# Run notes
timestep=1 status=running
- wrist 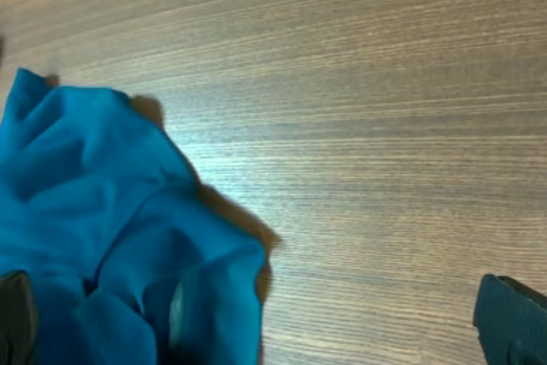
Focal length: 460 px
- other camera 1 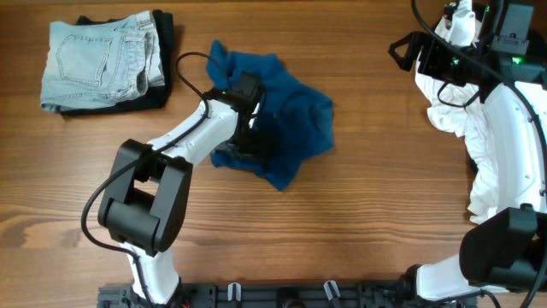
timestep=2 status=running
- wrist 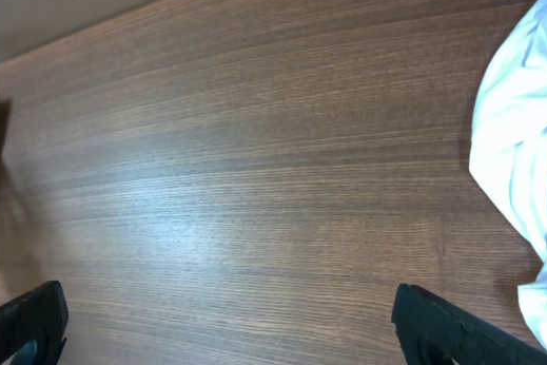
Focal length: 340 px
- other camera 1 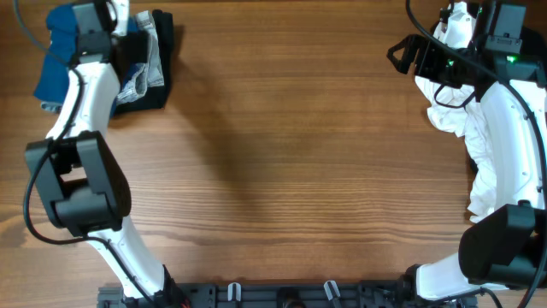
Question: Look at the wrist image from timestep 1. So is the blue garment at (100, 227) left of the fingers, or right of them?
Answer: left

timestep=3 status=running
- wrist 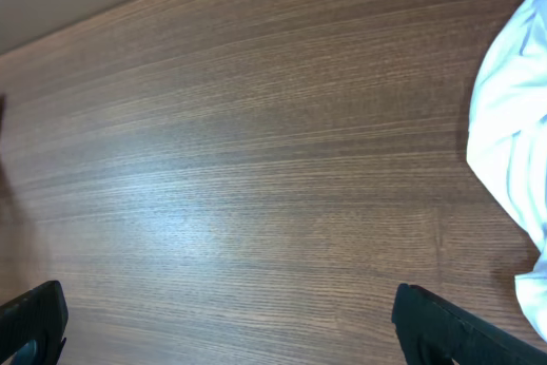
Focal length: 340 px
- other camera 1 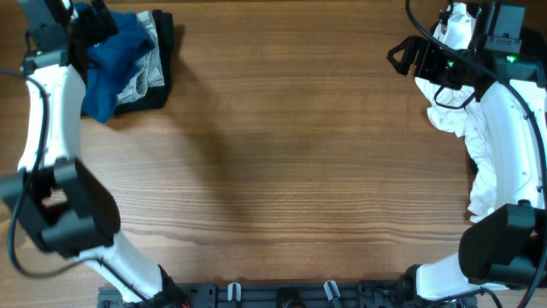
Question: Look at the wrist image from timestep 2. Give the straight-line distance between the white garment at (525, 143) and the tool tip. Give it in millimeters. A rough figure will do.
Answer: approximately 259 mm

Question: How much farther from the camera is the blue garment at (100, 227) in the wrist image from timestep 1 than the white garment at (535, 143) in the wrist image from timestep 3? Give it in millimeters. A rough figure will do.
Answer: 164 mm

